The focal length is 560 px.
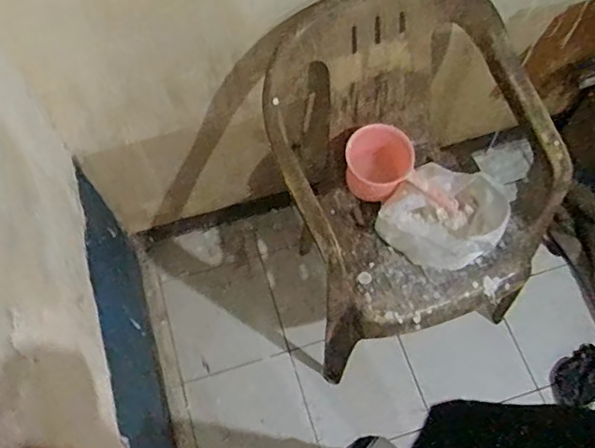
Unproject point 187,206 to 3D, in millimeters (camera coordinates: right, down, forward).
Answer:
(-318, -49, 1614)

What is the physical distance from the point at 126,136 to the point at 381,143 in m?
0.577

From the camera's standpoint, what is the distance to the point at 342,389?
1.550 metres

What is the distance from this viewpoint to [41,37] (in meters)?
1.013

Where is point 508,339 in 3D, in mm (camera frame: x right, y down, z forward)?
(622, 341, 1618)

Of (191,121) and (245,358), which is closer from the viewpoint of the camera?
(191,121)

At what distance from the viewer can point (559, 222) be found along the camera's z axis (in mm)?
1691

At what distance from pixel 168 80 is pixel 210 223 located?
2.033 feet

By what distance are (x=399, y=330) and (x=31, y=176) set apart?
766 millimetres

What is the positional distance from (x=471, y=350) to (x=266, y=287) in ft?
2.129

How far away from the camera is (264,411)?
5.076 feet

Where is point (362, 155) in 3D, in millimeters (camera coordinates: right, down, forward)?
(142, -149, 1216)

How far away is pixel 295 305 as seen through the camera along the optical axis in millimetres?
1637

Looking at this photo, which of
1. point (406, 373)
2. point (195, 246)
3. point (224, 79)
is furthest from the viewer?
point (195, 246)

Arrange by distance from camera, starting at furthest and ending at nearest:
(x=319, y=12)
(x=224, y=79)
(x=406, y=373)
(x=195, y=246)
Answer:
(x=195, y=246), (x=406, y=373), (x=224, y=79), (x=319, y=12)

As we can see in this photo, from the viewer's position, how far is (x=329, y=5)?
108.0cm

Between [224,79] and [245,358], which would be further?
[245,358]

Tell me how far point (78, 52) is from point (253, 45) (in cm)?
33.8

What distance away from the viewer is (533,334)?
1603mm

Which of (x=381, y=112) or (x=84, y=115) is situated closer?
(x=84, y=115)

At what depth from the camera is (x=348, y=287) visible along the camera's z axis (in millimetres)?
1151

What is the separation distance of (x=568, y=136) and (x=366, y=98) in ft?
4.414

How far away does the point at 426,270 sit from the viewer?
122.7 centimetres
